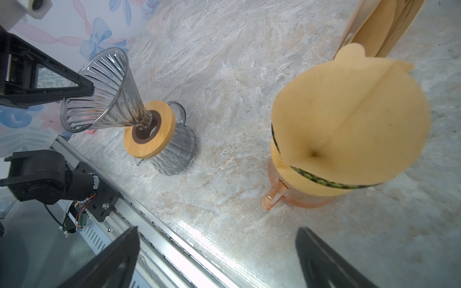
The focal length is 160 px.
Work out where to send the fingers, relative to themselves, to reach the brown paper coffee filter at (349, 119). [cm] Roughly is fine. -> Right: 12 cm; up: 4 cm; forward: 8 cm
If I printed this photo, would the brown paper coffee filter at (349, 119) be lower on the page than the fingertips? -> No
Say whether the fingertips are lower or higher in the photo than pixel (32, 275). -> Higher
